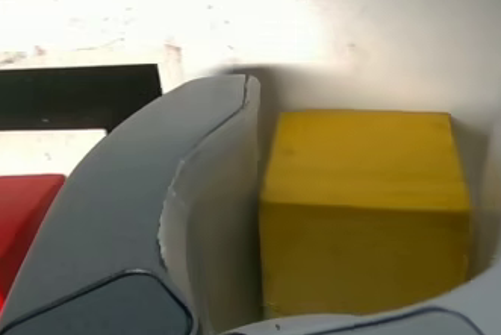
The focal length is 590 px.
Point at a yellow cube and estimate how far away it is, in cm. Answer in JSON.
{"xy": [364, 196], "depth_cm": 11.6}
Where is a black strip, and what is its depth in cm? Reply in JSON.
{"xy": [91, 97], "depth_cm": 15.6}
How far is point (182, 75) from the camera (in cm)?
14.9
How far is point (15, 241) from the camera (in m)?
0.148
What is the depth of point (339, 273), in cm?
12.2
